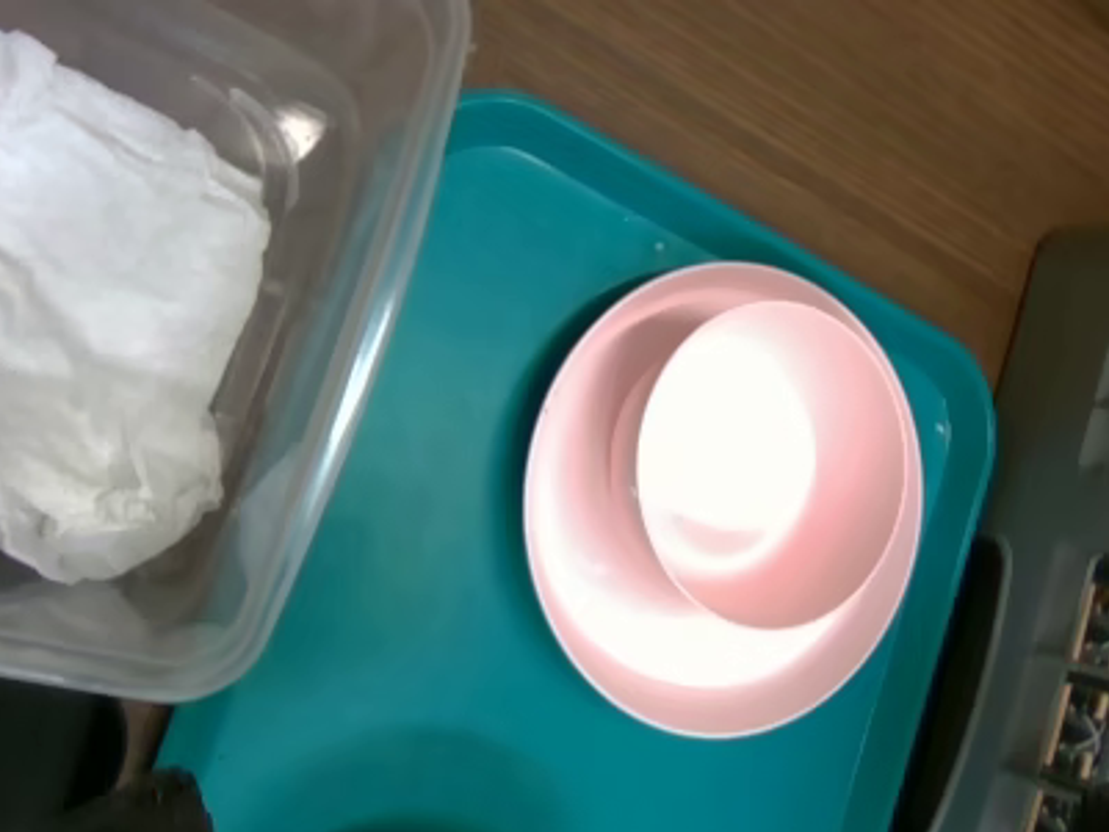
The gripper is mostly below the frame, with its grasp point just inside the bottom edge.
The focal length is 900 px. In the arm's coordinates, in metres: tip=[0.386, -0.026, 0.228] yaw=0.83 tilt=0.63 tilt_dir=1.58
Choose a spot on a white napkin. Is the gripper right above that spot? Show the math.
White napkin: pixel (15, 233)
Going straight down, the gripper lands at: (308, 572)
Error right in the picture ≈ -0.076 m
Error up in the picture ≈ 0.095 m
Picture right, in the arm's axes = (cos(yaw), sin(yaw)) = (cos(0.83), sin(0.83)) = (0.675, 0.738)
Picture up, in the arm's axes = (-sin(yaw), cos(yaw)) = (-0.738, 0.675)
Move = error right · picture right + error up · picture up = -0.076 · (0.675, 0.738) + 0.095 · (-0.738, 0.675) = (-0.121, 0.008) m
Goal = tip + move = (0.386, -0.026) + (-0.121, 0.008) = (0.265, -0.018) m
Length of the move = √((-0.121)² + 0.008²) = 0.121 m
Lined up (within 0.02 m)? 0.121 ≥ 0.02, so no
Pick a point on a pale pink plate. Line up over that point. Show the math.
Pale pink plate: pixel (714, 678)
Going straight down, the gripper lands at: (308, 572)
Error right in the picture ≈ 0.160 m
Error up in the picture ≈ -0.052 m
Picture right, in the arm's axes = (cos(yaw), sin(yaw)) = (cos(0.83), sin(0.83)) = (0.675, 0.738)
Picture up, in the arm's axes = (-sin(yaw), cos(yaw)) = (-0.738, 0.675)
Move = error right · picture right + error up · picture up = 0.160 · (0.675, 0.738) + (-0.052) · (-0.738, 0.675) = (0.146, 0.083) m
Goal = tip + move = (0.386, -0.026) + (0.146, 0.083) = (0.532, 0.057) m
Length of the move = √(0.146² + 0.083²) = 0.168 m
Already lined up (within 0.02 m)? 0.168 ≥ 0.02, so no
